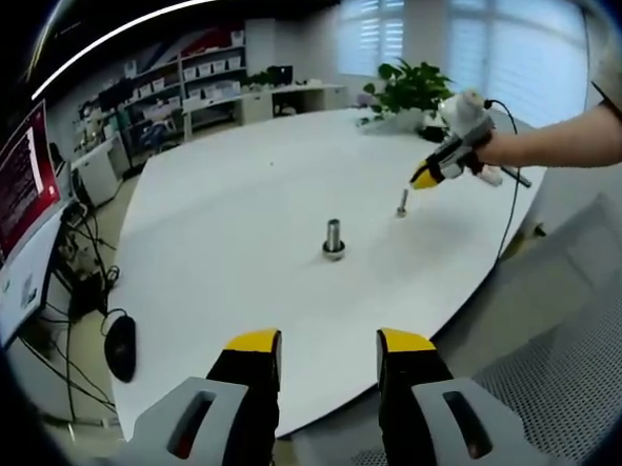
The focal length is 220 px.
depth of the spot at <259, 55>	383 cm.
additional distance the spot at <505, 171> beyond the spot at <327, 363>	41 cm.
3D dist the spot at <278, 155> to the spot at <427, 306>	61 cm.
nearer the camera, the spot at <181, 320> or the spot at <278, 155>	The spot at <181, 320>.
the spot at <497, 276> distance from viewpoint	30 cm.
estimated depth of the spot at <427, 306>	28 cm.
